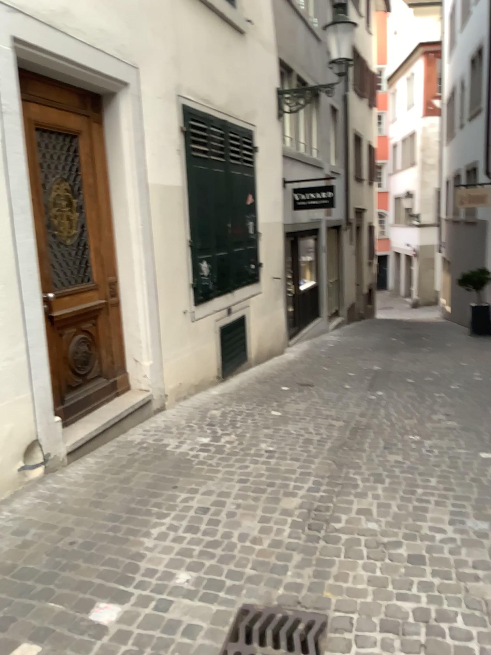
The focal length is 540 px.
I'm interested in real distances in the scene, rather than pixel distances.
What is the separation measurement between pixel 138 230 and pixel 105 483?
7.31 ft

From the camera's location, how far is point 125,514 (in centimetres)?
307

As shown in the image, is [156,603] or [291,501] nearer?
[156,603]

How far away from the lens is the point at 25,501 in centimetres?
322

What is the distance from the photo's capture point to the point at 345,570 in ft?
8.19

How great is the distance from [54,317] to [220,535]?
2.08m

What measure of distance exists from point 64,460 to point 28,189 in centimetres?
183

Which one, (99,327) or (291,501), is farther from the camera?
(99,327)

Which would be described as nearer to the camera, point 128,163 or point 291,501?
point 291,501

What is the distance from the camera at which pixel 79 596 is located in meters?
2.38

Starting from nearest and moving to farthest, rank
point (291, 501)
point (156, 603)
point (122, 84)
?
point (156, 603) < point (291, 501) < point (122, 84)

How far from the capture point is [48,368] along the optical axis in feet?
12.9

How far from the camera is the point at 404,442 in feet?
13.4

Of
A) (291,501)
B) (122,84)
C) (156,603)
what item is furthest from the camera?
(122,84)

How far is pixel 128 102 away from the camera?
454cm

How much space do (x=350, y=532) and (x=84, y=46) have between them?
3.67m

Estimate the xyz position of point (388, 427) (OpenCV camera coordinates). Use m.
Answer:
(1.18, 0.85, 4.49)

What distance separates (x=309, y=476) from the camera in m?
3.55

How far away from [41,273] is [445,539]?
3.00 metres

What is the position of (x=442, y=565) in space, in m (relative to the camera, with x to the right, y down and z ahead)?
(0.90, 1.10, 2.47)

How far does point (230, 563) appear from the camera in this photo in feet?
8.55

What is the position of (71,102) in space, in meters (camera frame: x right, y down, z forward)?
(-1.34, -1.71, 4.15)

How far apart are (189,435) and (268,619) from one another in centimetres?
224
